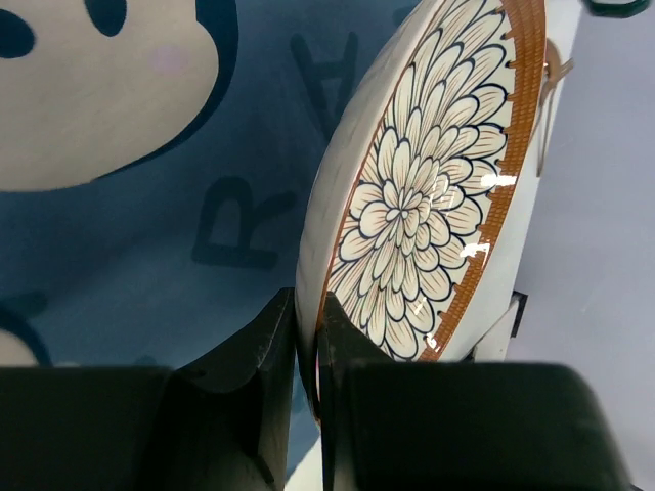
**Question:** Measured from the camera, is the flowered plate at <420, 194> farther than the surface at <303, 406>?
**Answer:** Nope

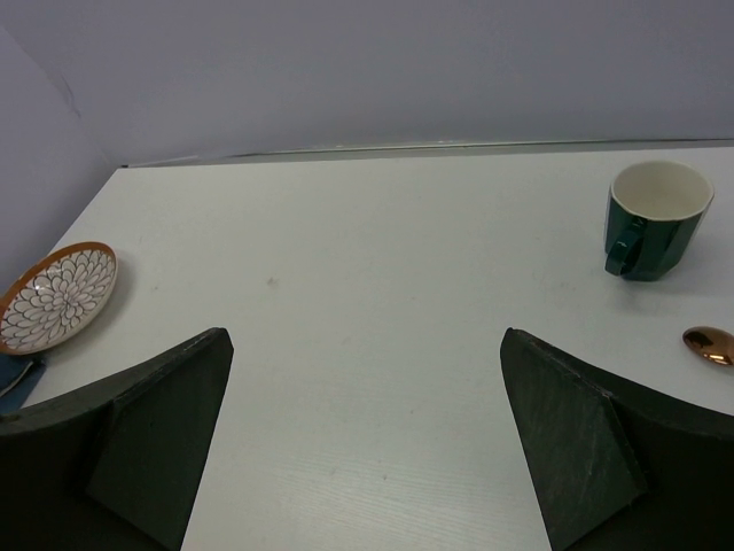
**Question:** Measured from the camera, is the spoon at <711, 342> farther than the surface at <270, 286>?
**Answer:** Nope

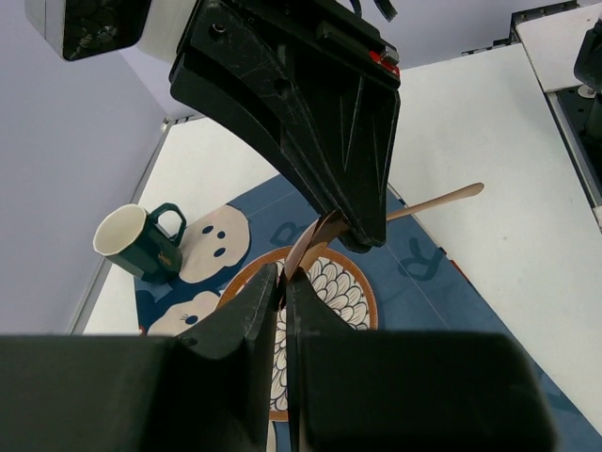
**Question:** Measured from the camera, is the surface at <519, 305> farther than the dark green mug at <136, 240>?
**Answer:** Nope

